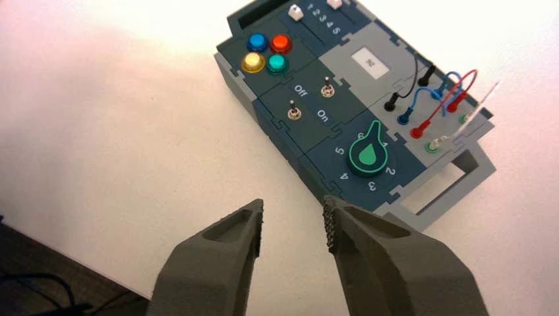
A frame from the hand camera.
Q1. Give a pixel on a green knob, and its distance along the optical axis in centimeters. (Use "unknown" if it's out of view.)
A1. (368, 154), 31.6 cm

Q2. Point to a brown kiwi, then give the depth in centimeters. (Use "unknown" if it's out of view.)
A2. unknown

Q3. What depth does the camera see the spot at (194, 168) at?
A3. 43.9 cm.

